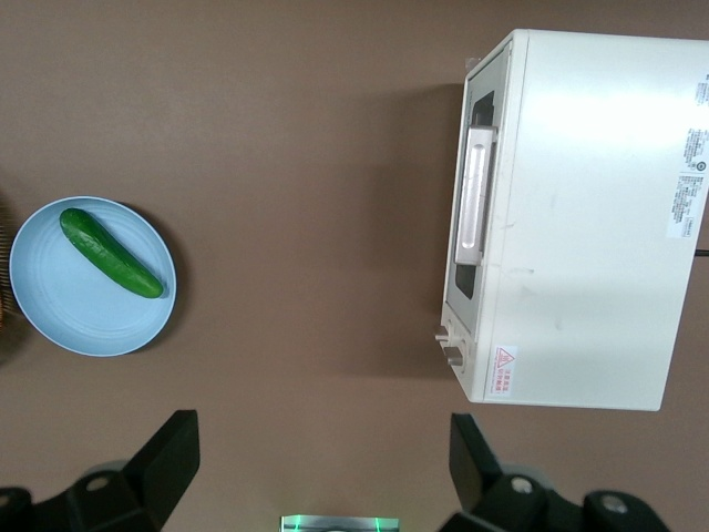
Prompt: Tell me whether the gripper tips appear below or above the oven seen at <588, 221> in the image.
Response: Below.

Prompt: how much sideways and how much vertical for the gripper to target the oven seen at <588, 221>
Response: Right by 22.5 centimetres and up by 6.4 centimetres.

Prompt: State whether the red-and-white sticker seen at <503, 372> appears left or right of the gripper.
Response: Right.

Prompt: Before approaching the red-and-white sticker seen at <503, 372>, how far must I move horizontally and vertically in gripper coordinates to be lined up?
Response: Right by 15.4 centimetres and down by 8.9 centimetres.

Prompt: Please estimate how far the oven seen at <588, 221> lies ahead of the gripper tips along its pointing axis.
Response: 25.8 centimetres.

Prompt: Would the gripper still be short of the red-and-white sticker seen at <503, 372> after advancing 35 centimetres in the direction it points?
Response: No.

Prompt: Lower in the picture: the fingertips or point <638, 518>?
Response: Point <638, 518>.

